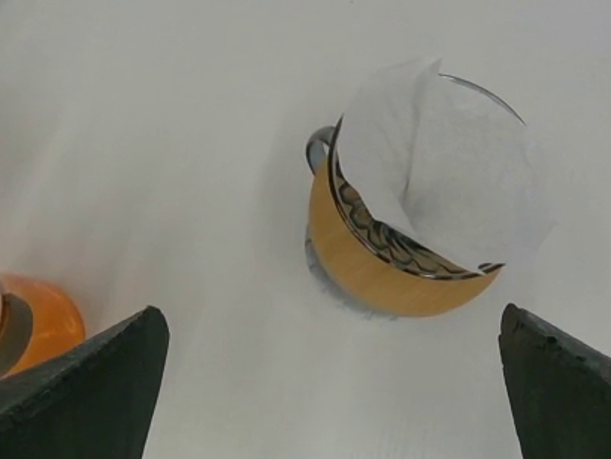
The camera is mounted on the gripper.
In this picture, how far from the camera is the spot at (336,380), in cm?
40 cm.
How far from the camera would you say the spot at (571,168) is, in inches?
Depth: 19 in.
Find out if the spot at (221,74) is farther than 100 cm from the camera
No.
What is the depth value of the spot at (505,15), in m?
It's about 0.52 m away.
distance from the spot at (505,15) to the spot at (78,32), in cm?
I get 37 cm.
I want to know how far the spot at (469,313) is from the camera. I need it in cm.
Somewhere near 43 cm.
